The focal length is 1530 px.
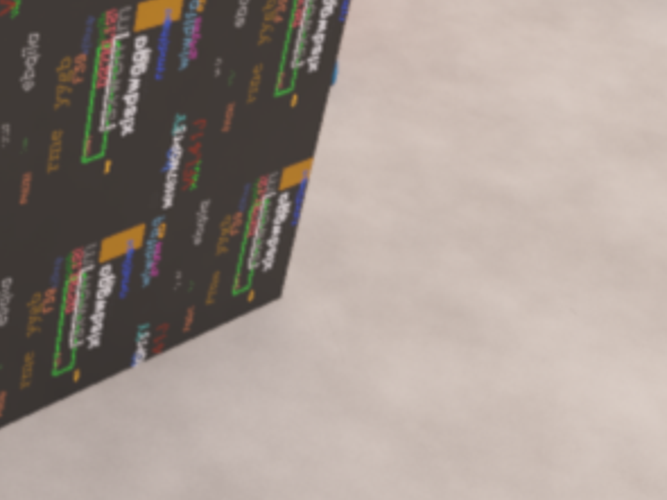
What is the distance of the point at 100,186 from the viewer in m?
0.396

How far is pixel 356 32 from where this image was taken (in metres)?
0.669

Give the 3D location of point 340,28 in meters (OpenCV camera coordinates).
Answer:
(0.002, -0.064, 0.440)

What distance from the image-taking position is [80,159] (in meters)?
0.383

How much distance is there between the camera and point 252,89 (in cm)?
42.4

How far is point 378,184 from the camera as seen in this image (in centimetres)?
56.8

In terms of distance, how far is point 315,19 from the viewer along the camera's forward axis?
0.429 m

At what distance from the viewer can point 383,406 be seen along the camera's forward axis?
46.4 cm

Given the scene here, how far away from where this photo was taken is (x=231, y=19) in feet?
1.313

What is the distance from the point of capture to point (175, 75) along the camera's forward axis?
39.5cm
